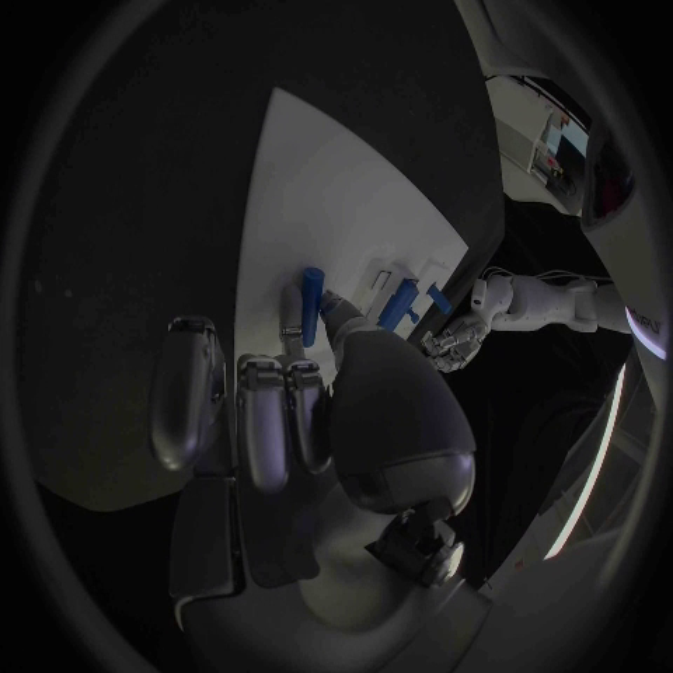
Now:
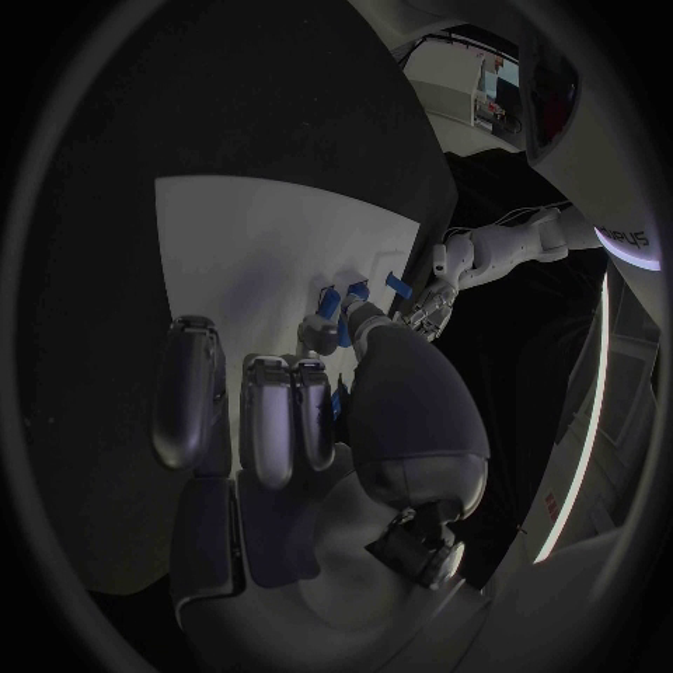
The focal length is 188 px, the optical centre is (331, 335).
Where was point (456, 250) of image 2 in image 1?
[495, 289]
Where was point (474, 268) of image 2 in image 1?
[509, 313]
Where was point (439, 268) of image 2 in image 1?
[477, 302]
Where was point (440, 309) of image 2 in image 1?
[470, 342]
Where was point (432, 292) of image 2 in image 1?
[465, 323]
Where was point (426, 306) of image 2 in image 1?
[458, 334]
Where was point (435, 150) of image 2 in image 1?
[497, 184]
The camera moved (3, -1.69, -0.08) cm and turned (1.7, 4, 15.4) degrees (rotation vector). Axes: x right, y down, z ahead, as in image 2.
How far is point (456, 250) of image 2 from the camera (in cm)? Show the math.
Match in image 1: (495, 289)
Lens distortion: too large to triangulate
Depth ≈ 36.4 cm
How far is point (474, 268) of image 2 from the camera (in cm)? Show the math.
Match in image 1: (509, 313)
Lens distortion: too large to triangulate
Depth ≈ 37.7 cm
